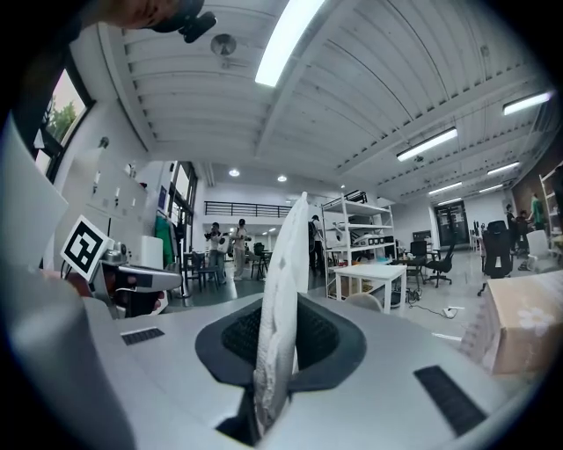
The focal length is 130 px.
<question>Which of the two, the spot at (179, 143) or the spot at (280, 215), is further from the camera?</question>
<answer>The spot at (280, 215)</answer>
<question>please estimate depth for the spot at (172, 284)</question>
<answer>0.17 m</answer>
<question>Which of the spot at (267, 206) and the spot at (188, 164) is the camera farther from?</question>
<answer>The spot at (267, 206)</answer>
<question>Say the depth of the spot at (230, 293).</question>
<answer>2.28 m</answer>
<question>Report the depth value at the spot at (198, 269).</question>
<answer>2.37 m</answer>
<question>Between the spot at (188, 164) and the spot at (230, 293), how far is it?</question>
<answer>5.20 m</answer>
